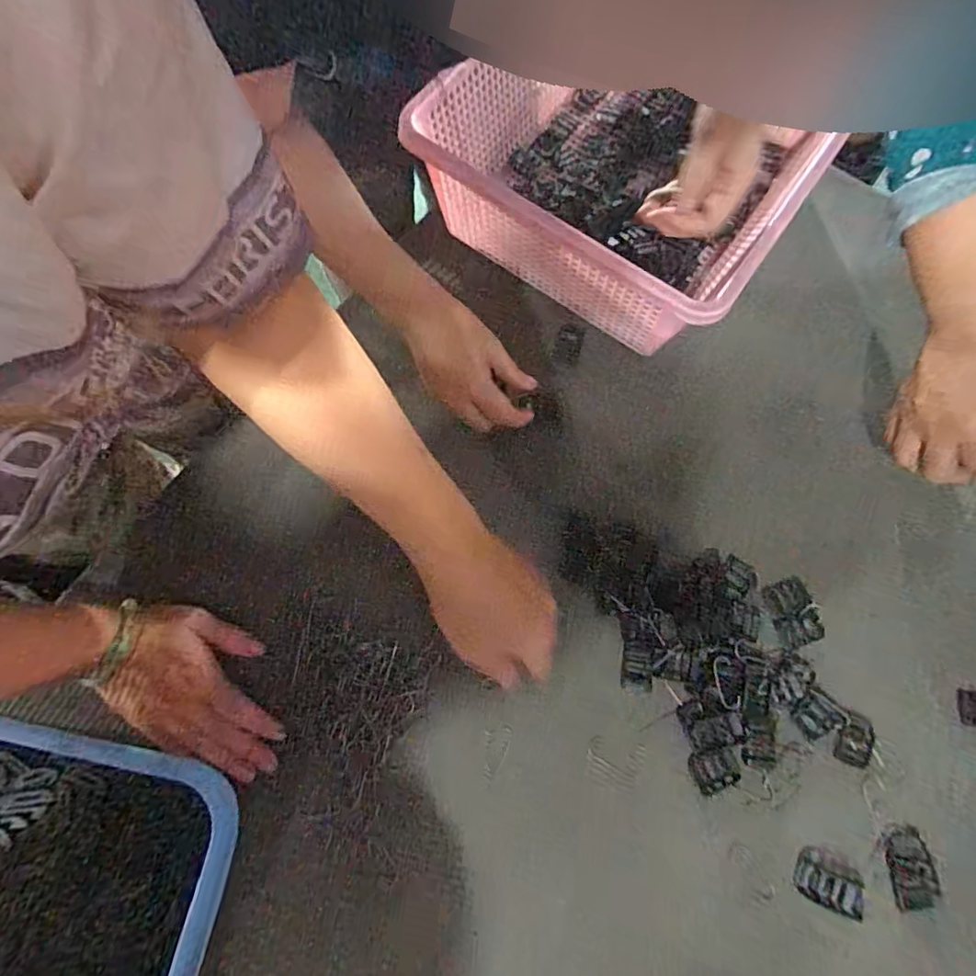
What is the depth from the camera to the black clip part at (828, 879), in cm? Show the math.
Edge pixels: (794, 865), (864, 900)
True span parallel to the image plane ≈ 5.9 cm
Span in the image = √((864 − 794)² + (900 − 865)²) = 78 px
Focal length ≈ 550 px
Depth = focal length × true span ÷ span in the image = 550 × 5.9 ÷ 78 = 41.6 cm
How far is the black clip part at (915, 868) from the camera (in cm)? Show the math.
Edge pixels: (901, 825), (922, 910)
True span parallel to the image plane ≈ 6.7 cm
Span in the image = √((922 − 901)² + (910 − 825)²) = 88 px
Depth = focal length × true span ÷ span in the image = 550 × 6.7 ÷ 88 = 41.9 cm
